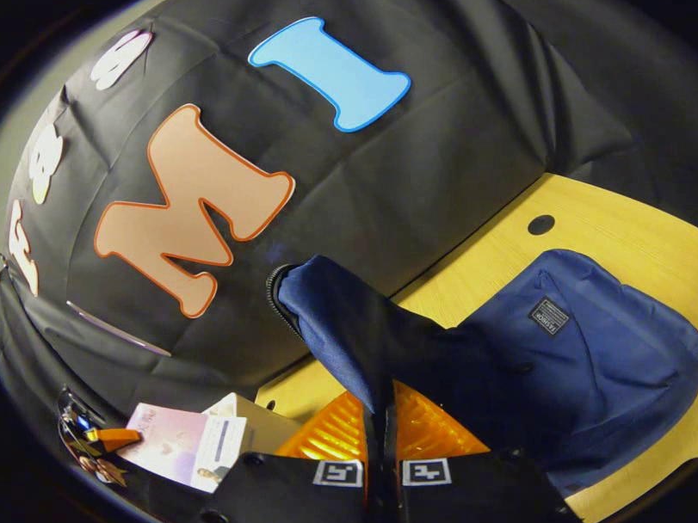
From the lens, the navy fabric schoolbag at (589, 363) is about 7 in away.
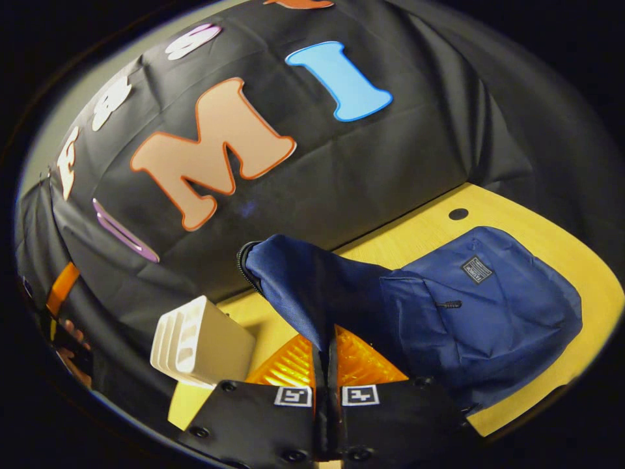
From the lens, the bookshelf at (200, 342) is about 12 in away.
